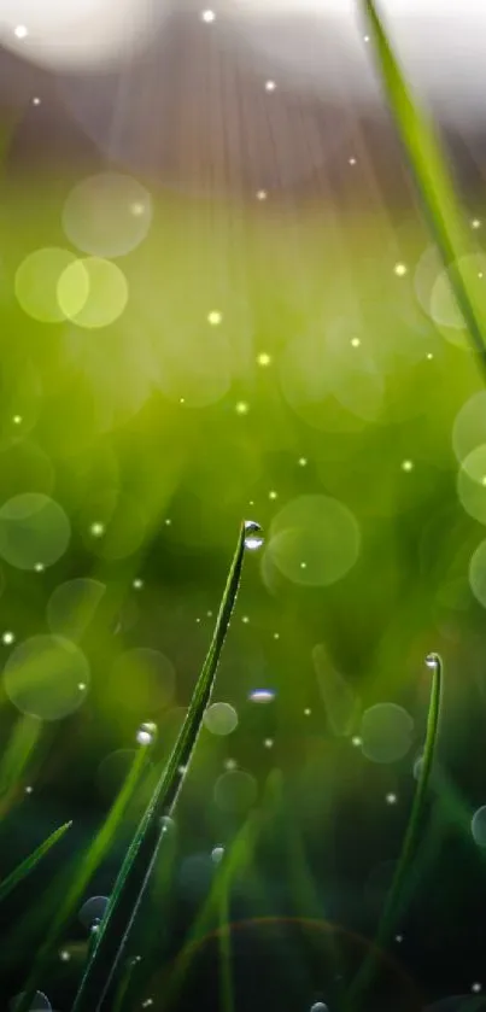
[request] Work out how long the curved grass blade at pixel (409,835) is.
[reply] 45 mm, roughly.
